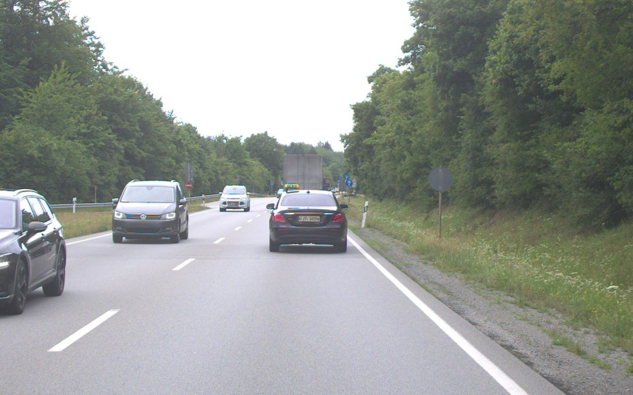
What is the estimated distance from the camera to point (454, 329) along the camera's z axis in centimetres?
1452

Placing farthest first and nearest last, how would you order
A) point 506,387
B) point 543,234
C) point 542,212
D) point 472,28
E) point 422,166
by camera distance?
1. point 422,166
2. point 472,28
3. point 542,212
4. point 543,234
5. point 506,387

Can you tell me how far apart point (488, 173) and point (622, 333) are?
34398 millimetres

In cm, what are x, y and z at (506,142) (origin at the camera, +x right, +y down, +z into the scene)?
(599, -174, 4286)

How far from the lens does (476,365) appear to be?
11546 millimetres

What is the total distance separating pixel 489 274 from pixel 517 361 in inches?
473

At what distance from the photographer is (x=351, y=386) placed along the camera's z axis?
10397mm

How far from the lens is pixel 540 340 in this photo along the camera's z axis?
544 inches

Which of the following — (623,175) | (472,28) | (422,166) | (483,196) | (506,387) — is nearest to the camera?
(506,387)

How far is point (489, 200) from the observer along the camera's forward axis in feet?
164

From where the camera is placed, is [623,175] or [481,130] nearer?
[623,175]

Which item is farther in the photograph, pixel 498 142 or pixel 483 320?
pixel 498 142

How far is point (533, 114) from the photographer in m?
37.1

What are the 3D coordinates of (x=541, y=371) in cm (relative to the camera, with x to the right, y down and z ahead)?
(187, 144, 1124)

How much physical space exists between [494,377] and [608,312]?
5.91 metres

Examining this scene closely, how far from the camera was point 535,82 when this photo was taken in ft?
112

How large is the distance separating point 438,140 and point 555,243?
35.0 metres

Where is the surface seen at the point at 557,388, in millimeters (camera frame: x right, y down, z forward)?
(1829, 1441, 10306)

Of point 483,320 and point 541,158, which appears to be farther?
point 541,158

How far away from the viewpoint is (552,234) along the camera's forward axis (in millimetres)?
34644

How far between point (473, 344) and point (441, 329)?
134cm

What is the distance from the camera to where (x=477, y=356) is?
40.2 ft

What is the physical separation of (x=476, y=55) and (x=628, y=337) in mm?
33655
